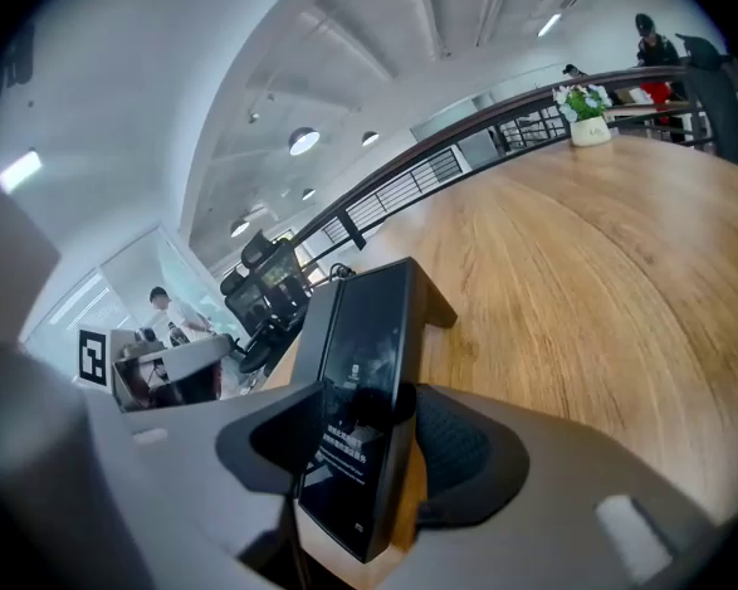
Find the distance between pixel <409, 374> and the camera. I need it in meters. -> Approx. 0.098 m
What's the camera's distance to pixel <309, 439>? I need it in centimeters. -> Approx. 7.5 cm
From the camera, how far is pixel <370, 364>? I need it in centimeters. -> Approx. 10.6 cm
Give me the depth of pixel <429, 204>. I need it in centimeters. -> Approx. 64.4 cm
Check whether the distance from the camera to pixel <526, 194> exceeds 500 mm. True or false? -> False
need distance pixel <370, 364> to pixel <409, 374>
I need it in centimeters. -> Approx. 2.3 cm
